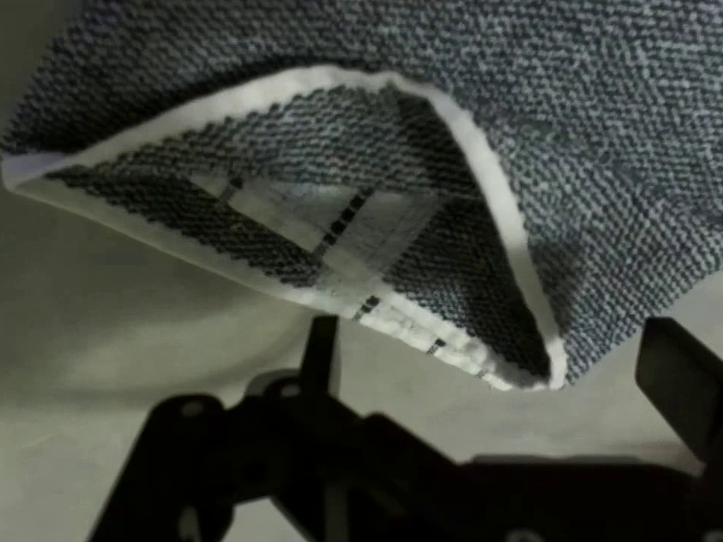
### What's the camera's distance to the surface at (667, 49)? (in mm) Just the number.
165

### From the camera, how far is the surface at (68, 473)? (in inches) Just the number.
11.6

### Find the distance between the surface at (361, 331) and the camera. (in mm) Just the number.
254

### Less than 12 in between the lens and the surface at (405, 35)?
yes

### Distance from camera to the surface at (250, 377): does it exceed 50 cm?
no

